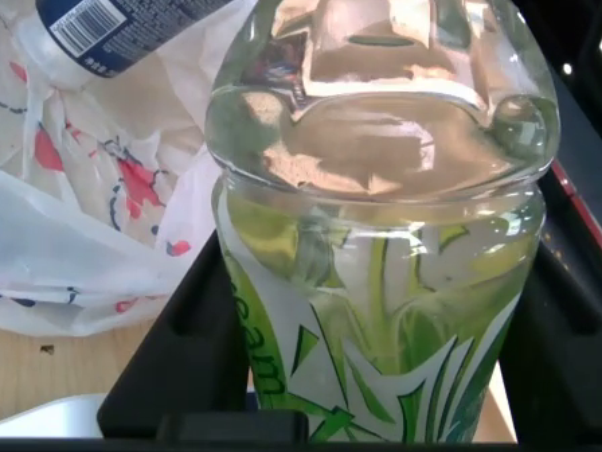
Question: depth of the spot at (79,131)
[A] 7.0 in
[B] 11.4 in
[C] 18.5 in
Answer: [B] 11.4 in

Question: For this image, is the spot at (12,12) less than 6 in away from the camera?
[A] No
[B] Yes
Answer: [A] No

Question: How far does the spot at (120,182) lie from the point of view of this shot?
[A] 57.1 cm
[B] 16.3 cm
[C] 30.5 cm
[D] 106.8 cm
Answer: [C] 30.5 cm

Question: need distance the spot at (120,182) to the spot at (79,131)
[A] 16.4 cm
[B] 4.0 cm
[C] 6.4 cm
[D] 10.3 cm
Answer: [B] 4.0 cm

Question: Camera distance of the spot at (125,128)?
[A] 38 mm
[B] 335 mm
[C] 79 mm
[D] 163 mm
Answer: [B] 335 mm

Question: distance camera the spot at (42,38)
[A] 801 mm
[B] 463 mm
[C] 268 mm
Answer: [C] 268 mm

